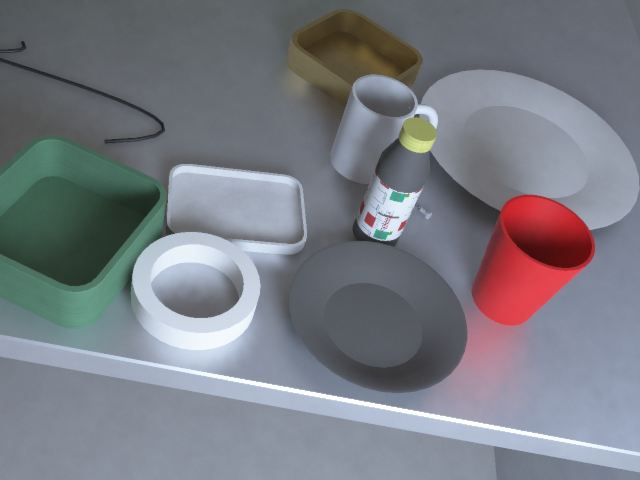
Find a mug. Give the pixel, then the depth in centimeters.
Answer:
(371,127), 75.3 centimeters

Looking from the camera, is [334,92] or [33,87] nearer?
[33,87]

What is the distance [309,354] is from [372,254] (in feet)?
0.392

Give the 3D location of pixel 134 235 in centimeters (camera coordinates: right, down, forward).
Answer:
(-14.8, -0.4, 63.0)

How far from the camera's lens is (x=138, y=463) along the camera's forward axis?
1529mm

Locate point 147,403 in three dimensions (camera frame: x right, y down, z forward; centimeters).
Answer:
(-35.2, 33.4, 161.6)

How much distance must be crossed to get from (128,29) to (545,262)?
515 mm

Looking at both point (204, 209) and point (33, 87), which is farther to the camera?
point (33, 87)

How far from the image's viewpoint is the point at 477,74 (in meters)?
0.964

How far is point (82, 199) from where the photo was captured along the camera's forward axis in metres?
0.701

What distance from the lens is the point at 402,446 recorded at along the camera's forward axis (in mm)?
1690

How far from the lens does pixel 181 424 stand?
1604 mm

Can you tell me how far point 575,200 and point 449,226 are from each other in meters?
0.163

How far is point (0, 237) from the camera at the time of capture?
0.653 meters

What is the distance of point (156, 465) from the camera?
153.5 cm

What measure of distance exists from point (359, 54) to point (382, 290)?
35.9 centimetres

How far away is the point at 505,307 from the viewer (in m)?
0.704
